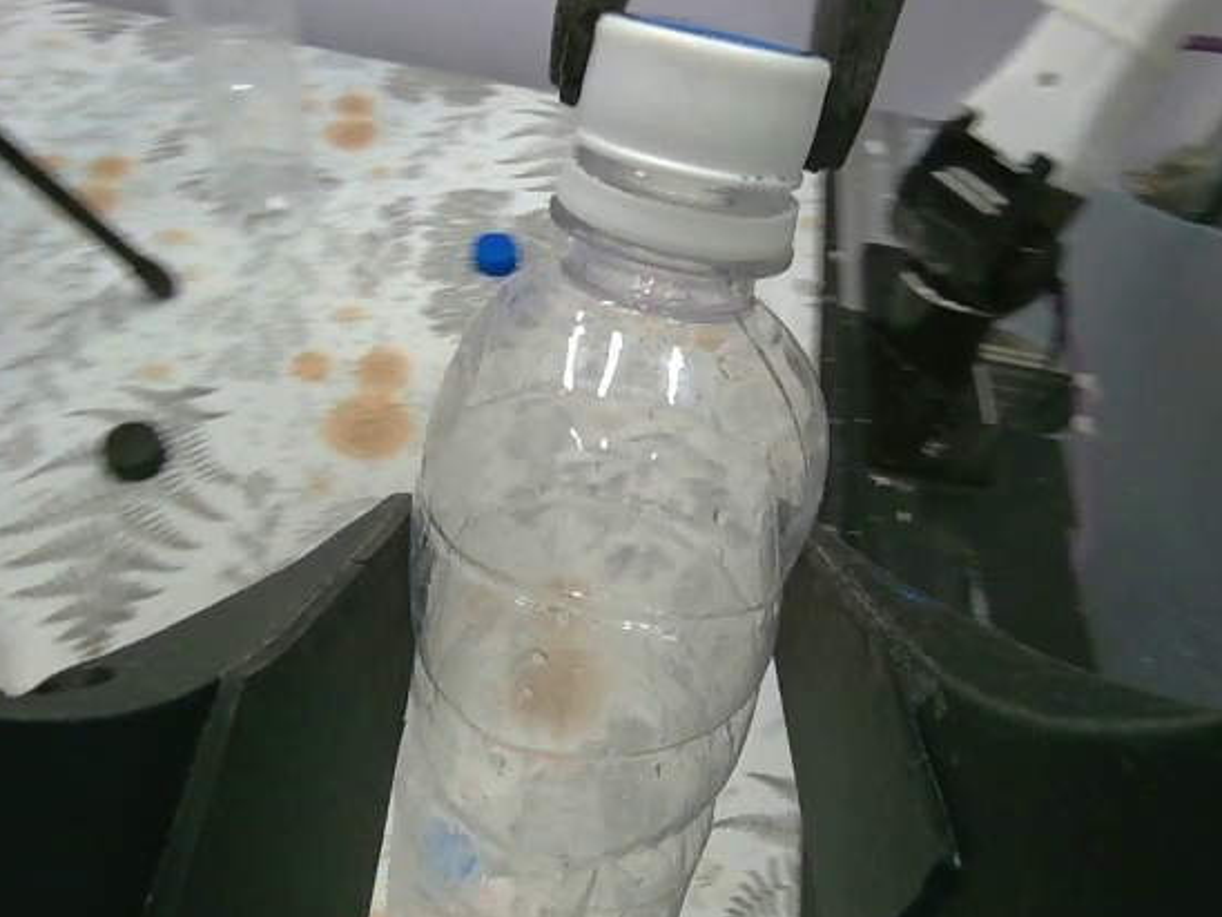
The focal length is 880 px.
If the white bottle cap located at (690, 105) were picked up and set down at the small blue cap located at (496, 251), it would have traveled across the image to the left.
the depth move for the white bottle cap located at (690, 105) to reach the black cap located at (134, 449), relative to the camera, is farther
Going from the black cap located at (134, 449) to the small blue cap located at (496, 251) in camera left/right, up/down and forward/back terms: 15.8 cm to the right, 11.8 cm up and 12.8 cm forward.
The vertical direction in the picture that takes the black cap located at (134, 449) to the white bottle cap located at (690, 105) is up.
